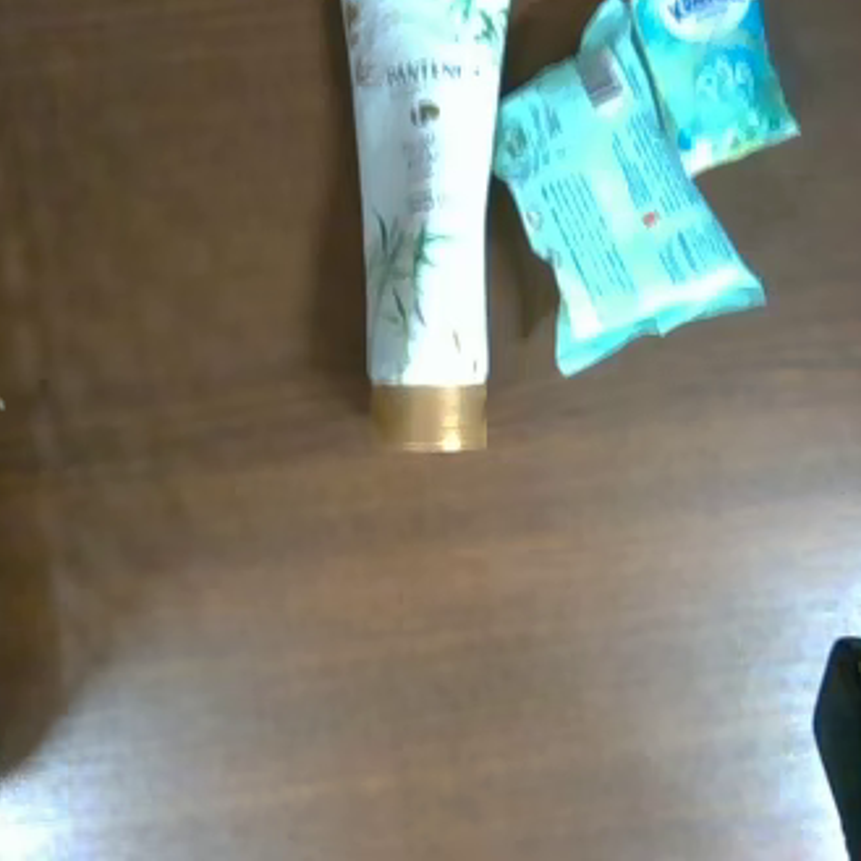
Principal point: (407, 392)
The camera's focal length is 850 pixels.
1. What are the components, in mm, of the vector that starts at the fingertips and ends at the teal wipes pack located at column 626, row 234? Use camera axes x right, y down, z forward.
(86, -94, 232)
